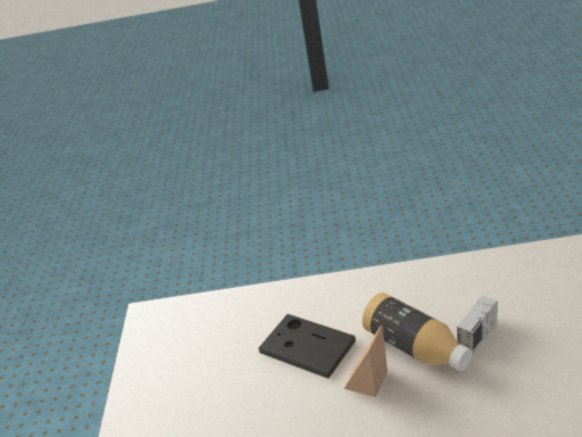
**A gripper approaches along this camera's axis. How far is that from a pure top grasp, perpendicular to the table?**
Approximately 56°.

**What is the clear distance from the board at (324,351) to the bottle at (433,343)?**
Approximately 15 mm.

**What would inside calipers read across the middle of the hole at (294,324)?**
Approximately 21 mm.

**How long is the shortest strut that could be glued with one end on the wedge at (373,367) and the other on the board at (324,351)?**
Approximately 20 mm.

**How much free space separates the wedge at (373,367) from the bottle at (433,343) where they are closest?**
Approximately 25 mm.

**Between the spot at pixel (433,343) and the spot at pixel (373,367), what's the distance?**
Approximately 84 mm.

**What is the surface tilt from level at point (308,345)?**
Approximately 0°.

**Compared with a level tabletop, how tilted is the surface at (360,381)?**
Approximately 90°.

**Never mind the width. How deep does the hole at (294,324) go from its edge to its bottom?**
Approximately 9 mm.

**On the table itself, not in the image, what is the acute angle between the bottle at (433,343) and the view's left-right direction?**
Approximately 47°.

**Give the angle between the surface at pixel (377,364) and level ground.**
Approximately 90°.

